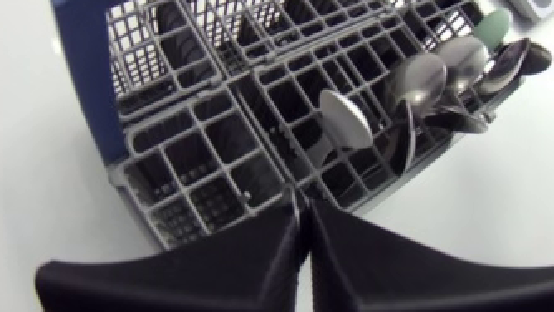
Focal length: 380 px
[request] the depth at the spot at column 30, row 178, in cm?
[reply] 23.2 cm
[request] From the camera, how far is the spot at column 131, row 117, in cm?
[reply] 13.6 cm
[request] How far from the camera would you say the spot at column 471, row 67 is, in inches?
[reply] 6.2 in
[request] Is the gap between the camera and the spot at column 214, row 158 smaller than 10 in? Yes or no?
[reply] yes
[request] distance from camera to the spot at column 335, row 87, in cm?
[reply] 17.0 cm
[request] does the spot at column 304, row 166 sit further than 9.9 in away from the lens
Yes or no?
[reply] no
